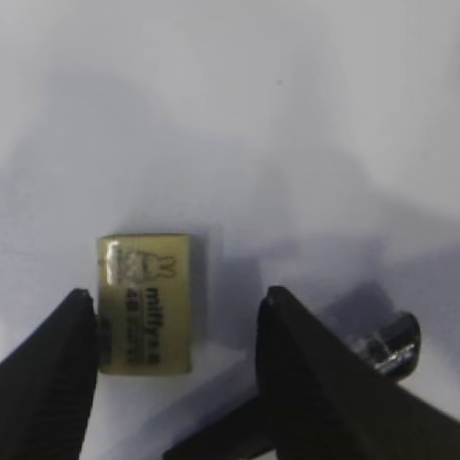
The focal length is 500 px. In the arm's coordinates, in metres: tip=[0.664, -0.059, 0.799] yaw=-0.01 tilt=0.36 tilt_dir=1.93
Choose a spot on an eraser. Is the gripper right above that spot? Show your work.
Eraser: pixel (146, 303)
Where the gripper would land: (172, 302)
Gap right in the picture ≈ -0.005 m
Gap up in the picture ≈ 0.001 m
Picture right, in the arm's axes = (cos(yaw), sin(yaw)) = (cos(-0.01), sin(-0.01)) = (1.000, -0.010)
Picture up, in the arm's axes = (-sin(yaw), cos(yaw)) = (0.010, 1.000)
Move = gap right × picture right + gap up × picture up = -0.005 × (1.000, -0.010) + 0.001 × (0.010, 1.000) = (-0.005, 0.001) m
Goal = tip + move = (0.664, -0.059) + (-0.005, 0.001) = (0.659, -0.058) m
Length of the move = √((-0.005)² + 0.001²) = 0.005 m
Lined up (within 0.02 m)? 0.005 < 0.02, so yes
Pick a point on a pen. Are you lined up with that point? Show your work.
Pen: pixel (385, 338)
Where the gripper would land: (172, 302)
Gap right in the picture ≈ 0.048 m
Gap up in the picture ≈ -0.007 m
Picture right, in the arm's axes = (cos(yaw), sin(yaw)) = (cos(-0.01), sin(-0.01)) = (1.000, -0.010)
Picture up, in the arm's axes = (-sin(yaw), cos(yaw)) = (0.010, 1.000)
Move = gap right × picture right + gap up × picture up = 0.048 × (1.000, -0.010) + (-0.007) × (0.010, 1.000) = (0.048, -0.007) m
Goal = tip + move = (0.664, -0.059) + (0.048, -0.007) = (0.712, -0.066) m
Length of the move = √(0.048² + (-0.007)²) = 0.049 m
Lined up (within 0.02 m)? 0.049 ≥ 0.02, so no
